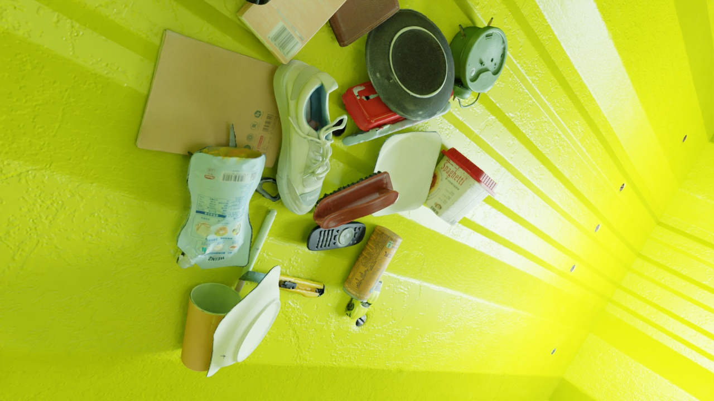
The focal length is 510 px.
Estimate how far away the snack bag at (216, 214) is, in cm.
71.7
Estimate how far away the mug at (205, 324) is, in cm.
78.9
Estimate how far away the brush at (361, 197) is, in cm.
85.8
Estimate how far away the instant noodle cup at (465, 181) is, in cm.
103.4
